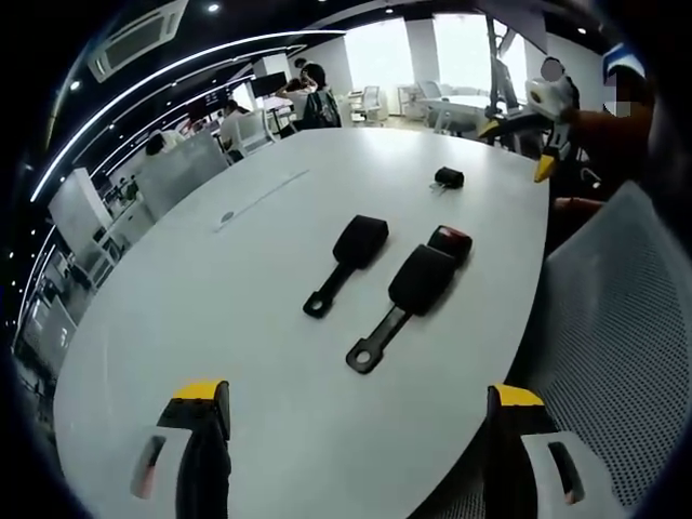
**What's the z-distance of the point at <175, 257> from the camera? Use inches.**
About 15.6 in

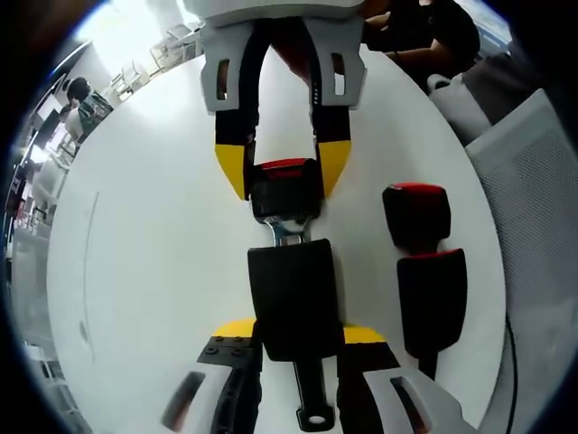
**What's the z-distance of the point at <350, 296> from the camera? Use inches.**
About 5.1 in

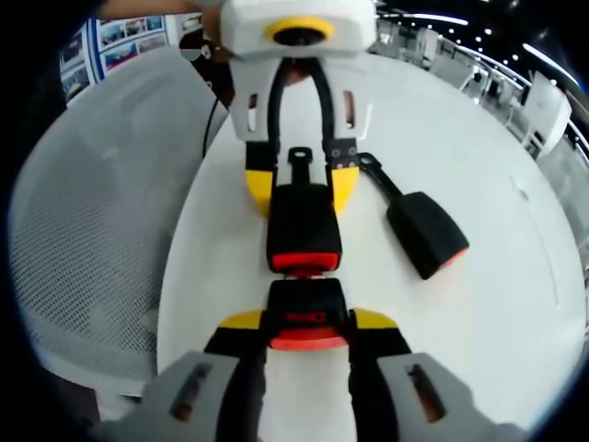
**What's the z-distance of the point at <196, 163> from the camera? Use inches.**
About 9.7 in

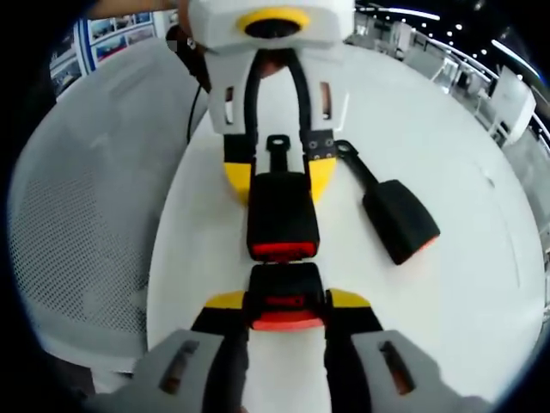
**What's the z-distance of the point at <172, 219> from the camera? Use inches.**
About 6.2 in

